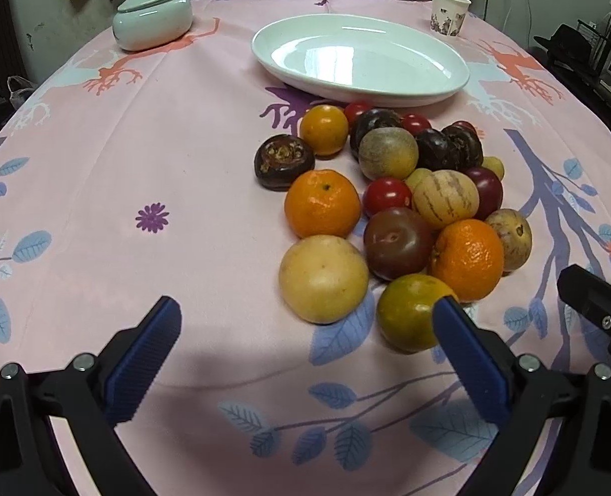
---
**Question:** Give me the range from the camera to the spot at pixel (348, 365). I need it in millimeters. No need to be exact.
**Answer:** 147 millimeters

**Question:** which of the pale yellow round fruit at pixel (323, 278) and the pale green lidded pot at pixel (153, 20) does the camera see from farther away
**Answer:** the pale green lidded pot

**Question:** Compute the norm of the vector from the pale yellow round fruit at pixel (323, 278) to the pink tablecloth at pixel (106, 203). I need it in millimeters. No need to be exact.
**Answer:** 175 millimeters

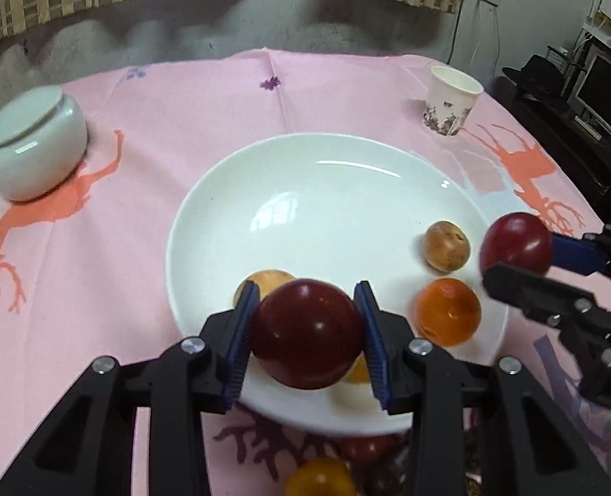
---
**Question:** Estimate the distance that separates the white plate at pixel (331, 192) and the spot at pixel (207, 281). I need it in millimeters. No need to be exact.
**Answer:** 135 millimeters

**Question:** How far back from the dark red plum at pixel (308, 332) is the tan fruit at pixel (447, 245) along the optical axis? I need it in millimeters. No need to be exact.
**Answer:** 121 millimeters

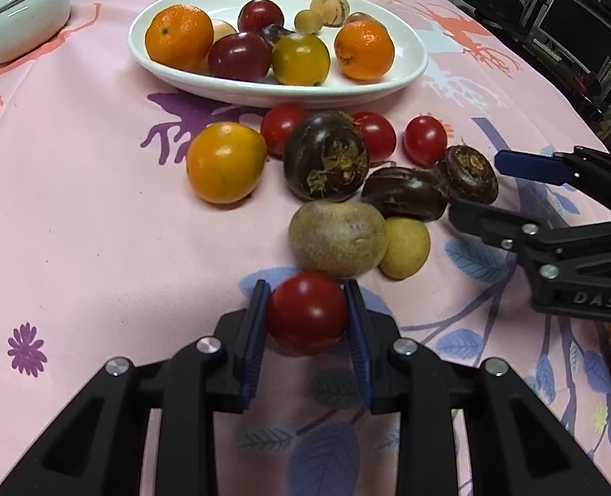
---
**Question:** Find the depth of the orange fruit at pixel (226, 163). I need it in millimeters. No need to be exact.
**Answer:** 126 millimeters

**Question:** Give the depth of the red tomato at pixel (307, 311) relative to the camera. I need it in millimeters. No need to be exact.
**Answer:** 103 millimeters

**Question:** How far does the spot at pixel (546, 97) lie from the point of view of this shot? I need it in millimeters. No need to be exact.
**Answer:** 276 millimeters

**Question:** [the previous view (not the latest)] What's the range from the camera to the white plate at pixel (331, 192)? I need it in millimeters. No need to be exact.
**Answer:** 271 millimeters

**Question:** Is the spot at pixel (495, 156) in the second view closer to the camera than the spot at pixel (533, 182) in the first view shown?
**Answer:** nope

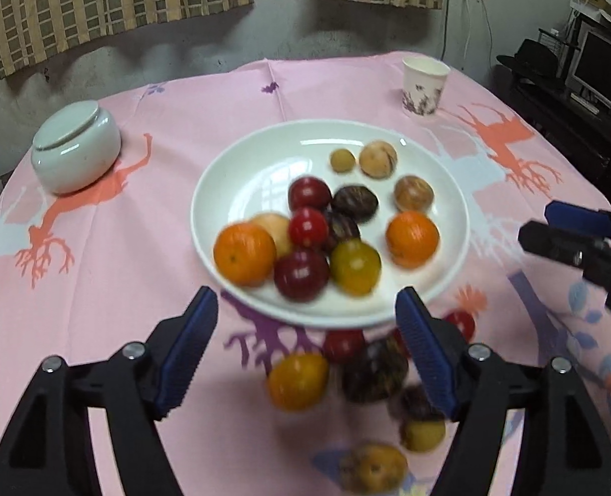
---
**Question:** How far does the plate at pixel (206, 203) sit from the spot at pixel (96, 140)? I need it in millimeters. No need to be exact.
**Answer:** 190 millimeters

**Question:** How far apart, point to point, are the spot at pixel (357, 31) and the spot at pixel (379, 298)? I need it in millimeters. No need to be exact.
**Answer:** 1015 millimeters

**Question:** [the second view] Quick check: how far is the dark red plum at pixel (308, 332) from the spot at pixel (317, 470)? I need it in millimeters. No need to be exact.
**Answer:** 97 millimeters

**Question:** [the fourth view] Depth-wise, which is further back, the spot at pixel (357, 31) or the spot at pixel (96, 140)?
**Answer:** the spot at pixel (357, 31)

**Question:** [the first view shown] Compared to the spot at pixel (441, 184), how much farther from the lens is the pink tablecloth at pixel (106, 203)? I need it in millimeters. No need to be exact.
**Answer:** 40 millimeters

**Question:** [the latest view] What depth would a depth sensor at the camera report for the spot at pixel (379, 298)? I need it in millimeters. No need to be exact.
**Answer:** 235 millimeters

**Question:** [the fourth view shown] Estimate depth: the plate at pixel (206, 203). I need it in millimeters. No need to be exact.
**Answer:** 273 millimeters

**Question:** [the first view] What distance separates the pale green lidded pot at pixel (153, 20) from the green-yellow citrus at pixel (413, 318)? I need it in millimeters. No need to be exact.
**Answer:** 492 millimeters

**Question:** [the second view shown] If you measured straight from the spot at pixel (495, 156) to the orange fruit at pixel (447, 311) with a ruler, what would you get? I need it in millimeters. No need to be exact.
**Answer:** 292 millimeters

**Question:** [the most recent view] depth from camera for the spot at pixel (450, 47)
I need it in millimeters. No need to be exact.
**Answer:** 924 millimeters

